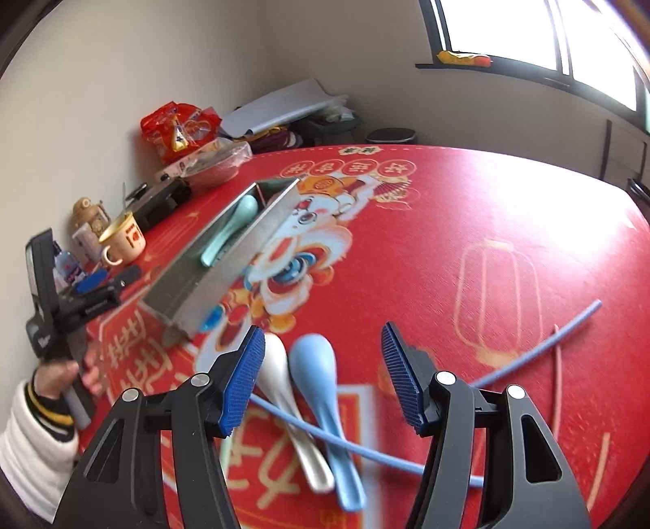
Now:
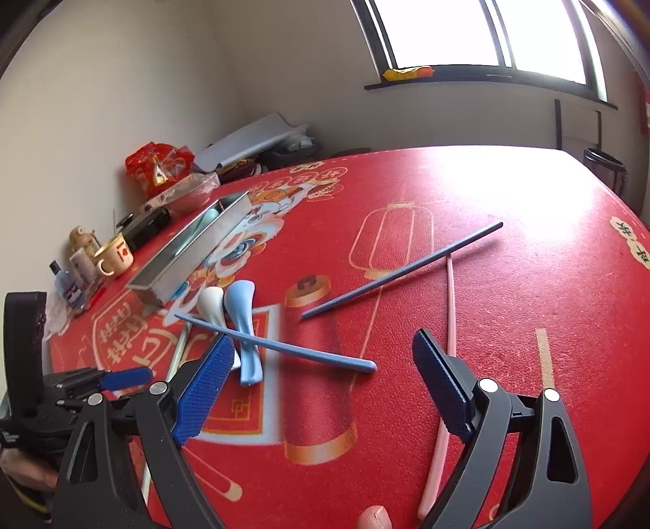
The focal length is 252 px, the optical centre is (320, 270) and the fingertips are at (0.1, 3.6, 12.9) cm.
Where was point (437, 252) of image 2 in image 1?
[552, 340]
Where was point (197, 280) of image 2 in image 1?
[237, 307]
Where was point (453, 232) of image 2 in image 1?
[557, 303]
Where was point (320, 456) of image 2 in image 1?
out of view
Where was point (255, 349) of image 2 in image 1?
[349, 457]
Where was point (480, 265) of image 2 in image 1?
[585, 361]
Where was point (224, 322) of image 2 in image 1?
[296, 408]
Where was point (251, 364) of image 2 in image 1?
[351, 485]
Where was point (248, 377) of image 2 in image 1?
[350, 503]
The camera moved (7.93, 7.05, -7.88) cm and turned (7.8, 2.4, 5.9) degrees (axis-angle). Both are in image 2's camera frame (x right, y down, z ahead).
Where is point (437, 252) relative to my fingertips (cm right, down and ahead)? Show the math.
Same point in image 1: (552, 340)
Lens distortion: too large to triangulate
Estimated depth ≈ 21.0 cm
Right of the camera ≈ 10.6 cm
Down from the camera ≈ -1.6 cm
Offset = (right, down, depth) - fingertips = (10.6, -1.6, 21.0) - (0.1, 3.6, 12.9) = (10.5, -5.2, 8.1) cm
If I closed now, would that point be between the fingertips? no
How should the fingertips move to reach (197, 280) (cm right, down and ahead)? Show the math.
Same point in image 1: (237, 307)
Lens distortion: small
Corrected for the turn = (237, 307) rotated by (-7.8, -2.4, -5.9) degrees = (228, 353)
Shift in y = 353 - 280 = 73 px
Pixels from centre = 353 - 270 = 83 px
Depth = (focal length * move down - pixels from centre * move ahead) / shift = (252 * 7.05 - 83 * (-7.88)) / 73 = (1776.6 - (-654.04)) / 73 = 2430.64 / 73 = 33.3 cm
Right of the camera ≈ -17.7 cm
Down from the camera ≈ 1.4 cm
Offset = (right, down, depth) - fingertips = (-17.7, 1.4, 33.3) - (0.1, 3.6, 12.9) = (-17.8, -2.2, 20.4) cm
If I closed now, would that point be between the fingertips? no
